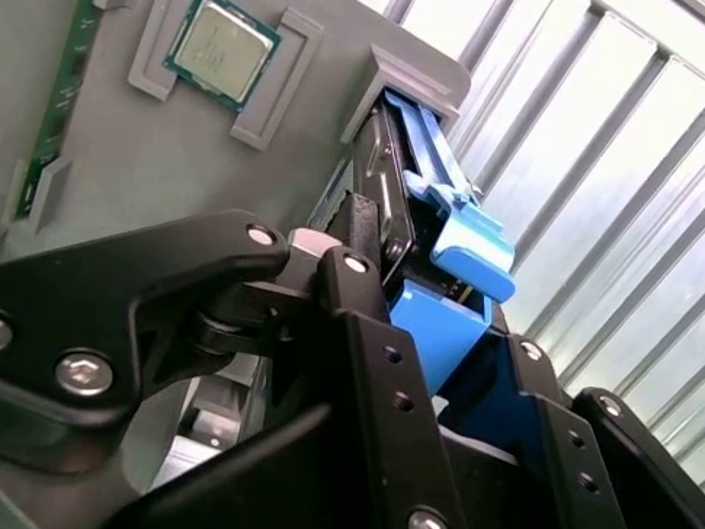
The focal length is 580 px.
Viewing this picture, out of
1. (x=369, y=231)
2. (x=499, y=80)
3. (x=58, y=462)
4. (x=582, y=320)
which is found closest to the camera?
(x=58, y=462)

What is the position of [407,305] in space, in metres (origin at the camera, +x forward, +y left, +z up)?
(0.120, -0.012, -0.009)

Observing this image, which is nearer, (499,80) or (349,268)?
(349,268)

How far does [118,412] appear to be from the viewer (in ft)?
0.216

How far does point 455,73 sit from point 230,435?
258mm

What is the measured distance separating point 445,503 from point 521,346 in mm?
62

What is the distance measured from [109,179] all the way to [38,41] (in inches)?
2.55

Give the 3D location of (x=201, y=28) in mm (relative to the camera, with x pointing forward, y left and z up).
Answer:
(242, 62, 97)

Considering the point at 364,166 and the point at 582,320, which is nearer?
the point at 364,166

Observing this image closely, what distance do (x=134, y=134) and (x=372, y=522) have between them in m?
0.253

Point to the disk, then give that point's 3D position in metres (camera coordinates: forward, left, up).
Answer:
(390, 188), at (0.163, -0.011, 0.021)

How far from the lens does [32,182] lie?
263 mm

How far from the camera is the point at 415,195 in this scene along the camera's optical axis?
0.154 meters

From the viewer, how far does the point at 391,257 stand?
0.132 metres

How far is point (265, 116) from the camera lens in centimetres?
26.5

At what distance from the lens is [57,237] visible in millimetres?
298

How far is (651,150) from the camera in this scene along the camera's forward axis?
289 millimetres

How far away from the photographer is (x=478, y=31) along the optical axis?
10.34 inches
